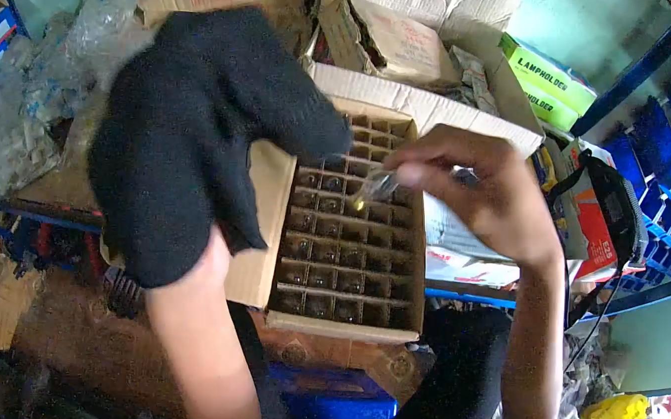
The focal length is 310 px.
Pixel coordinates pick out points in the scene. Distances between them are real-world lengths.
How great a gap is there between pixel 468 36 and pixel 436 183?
481mm

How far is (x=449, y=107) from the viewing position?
1.149ft

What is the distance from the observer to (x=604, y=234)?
37.8cm

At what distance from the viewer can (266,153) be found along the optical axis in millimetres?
285

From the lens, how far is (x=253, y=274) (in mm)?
235

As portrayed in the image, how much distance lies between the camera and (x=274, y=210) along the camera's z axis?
0.270 meters

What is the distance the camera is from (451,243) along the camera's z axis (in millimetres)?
320

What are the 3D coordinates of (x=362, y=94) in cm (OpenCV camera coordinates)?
(3.4, -14.2, 35.9)

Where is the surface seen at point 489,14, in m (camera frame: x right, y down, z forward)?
(0.290, -0.382, 0.443)

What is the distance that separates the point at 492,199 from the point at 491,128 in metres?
0.223

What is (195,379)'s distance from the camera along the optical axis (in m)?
0.172

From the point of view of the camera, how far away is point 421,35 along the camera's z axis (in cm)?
42.9

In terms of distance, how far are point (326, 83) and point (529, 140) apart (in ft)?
0.938

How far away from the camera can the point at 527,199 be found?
18.3 cm

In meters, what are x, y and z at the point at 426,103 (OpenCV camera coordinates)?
(0.111, -0.133, 0.351)
